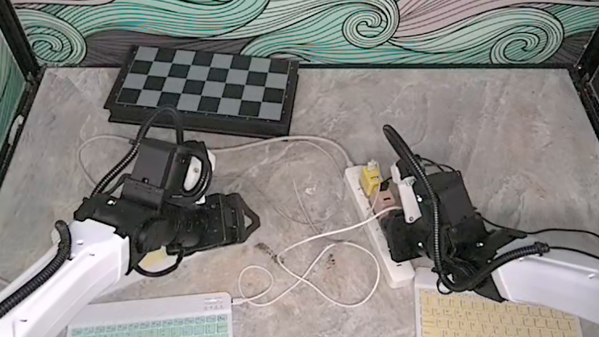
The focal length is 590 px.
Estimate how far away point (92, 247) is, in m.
0.558
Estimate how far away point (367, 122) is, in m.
1.157
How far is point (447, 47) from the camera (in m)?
1.245
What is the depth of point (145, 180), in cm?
67.2
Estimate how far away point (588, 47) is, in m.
1.233
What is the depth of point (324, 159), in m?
1.086
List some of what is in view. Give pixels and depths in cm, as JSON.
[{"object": "black chessboard", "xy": [209, 87], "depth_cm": 115.7}]
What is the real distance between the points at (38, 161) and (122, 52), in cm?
28.3
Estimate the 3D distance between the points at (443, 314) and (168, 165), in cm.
49.7
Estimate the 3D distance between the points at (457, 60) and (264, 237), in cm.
59.7
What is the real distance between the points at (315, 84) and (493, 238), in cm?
59.0
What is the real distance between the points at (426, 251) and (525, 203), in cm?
34.2
